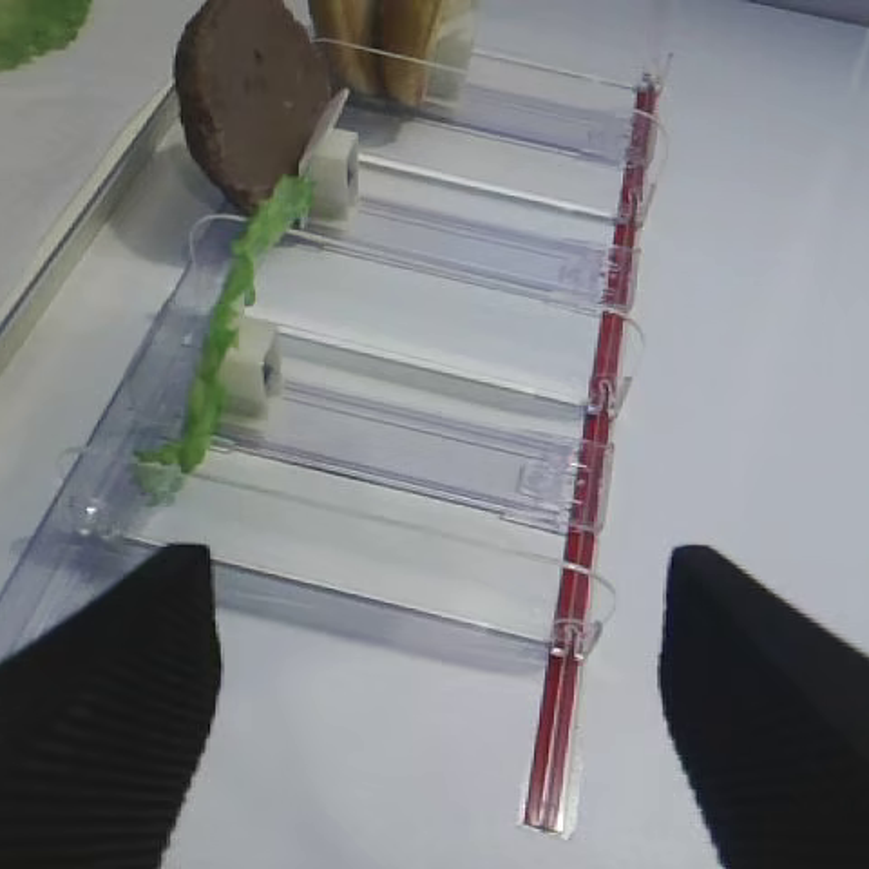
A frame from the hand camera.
Where is the red strip vertically relative to where my hand is pointing, in the wrist camera image, in cm? Digits only. Positive means up. -12.2
From the jaws, how far left or right is the red strip, in cm? Digits only. Count right as positive. 4.0
Distance the end effector must still advance to draw even with the red strip, in cm? Digits only. 13.7
